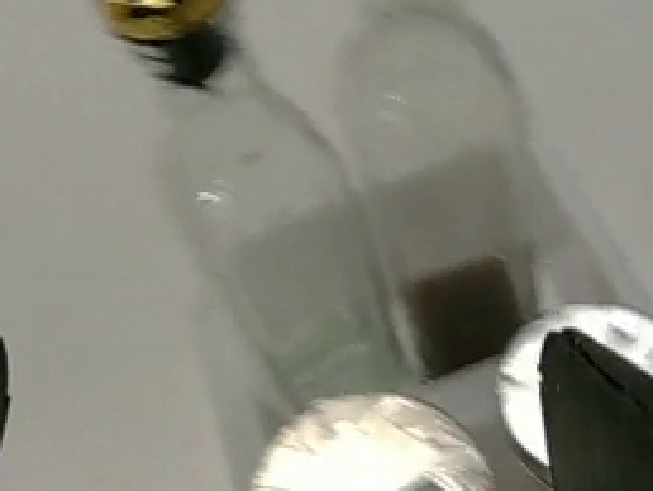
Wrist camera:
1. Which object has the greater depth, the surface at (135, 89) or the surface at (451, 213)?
the surface at (135, 89)
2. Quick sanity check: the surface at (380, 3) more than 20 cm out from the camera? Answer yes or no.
yes
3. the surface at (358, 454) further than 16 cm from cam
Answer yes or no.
yes
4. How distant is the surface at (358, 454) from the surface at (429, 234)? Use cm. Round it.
9 cm
